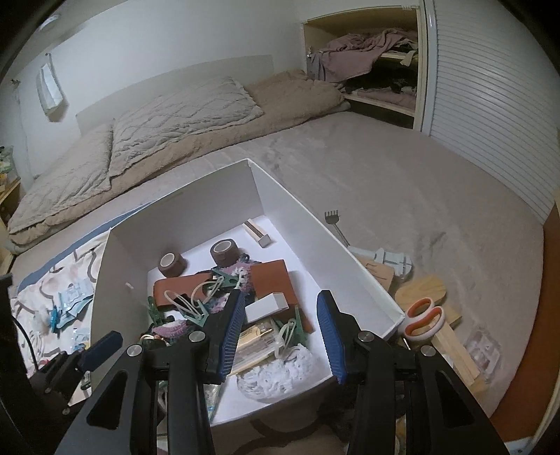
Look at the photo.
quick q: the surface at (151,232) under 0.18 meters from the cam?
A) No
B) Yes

A

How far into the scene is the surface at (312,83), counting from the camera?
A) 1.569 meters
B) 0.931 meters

B

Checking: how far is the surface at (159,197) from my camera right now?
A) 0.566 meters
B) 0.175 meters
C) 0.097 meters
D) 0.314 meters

A

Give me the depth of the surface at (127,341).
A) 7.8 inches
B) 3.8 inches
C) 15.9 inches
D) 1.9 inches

A

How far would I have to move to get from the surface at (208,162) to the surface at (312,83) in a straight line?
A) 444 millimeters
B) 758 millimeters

B

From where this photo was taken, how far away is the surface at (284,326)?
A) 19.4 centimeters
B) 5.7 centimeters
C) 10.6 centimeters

A

